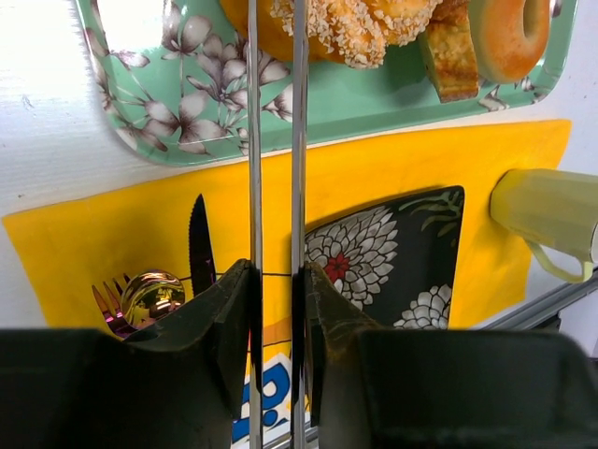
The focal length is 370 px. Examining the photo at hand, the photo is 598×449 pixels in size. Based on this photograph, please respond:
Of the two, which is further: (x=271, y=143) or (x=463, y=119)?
(x=463, y=119)

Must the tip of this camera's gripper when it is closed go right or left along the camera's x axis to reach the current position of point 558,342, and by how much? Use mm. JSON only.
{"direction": "right", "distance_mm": 29}

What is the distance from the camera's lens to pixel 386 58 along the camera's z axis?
0.292m

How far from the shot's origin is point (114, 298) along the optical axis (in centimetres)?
24.4

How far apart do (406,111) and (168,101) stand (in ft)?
0.662

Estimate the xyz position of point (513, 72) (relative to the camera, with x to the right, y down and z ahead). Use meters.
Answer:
(0.196, -0.138, 0.321)

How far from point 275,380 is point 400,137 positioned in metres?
0.252

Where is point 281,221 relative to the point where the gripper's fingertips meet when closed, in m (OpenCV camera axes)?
(-0.003, -0.022, 0.139)

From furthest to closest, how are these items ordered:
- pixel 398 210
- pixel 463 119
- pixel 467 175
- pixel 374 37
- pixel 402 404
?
1. pixel 467 175
2. pixel 463 119
3. pixel 398 210
4. pixel 374 37
5. pixel 402 404

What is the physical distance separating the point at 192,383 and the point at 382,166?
0.287 metres

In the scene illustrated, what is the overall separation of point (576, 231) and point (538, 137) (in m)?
0.133

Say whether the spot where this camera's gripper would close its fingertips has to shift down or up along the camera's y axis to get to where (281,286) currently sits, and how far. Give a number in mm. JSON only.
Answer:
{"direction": "down", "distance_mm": 33}

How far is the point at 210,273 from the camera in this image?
10.90 inches

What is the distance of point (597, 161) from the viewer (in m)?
0.523

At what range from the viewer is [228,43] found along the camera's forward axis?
0.231m

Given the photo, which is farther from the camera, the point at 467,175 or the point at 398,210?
the point at 467,175

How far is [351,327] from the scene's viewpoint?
0.080 metres

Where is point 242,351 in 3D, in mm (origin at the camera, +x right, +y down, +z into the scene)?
(-16, 40, 119)

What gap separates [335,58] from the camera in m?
0.195

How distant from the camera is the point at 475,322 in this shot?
49.4 cm

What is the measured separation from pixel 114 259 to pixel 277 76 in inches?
6.47

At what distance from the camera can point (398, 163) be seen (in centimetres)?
32.8

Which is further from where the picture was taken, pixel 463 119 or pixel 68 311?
pixel 463 119

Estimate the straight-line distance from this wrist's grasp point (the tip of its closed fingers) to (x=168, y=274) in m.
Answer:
0.116

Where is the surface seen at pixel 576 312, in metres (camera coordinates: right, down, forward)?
(0.515, 0.154, 0.657)

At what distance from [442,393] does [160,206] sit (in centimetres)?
23.5

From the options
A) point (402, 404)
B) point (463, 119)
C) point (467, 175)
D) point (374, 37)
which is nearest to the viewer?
point (402, 404)
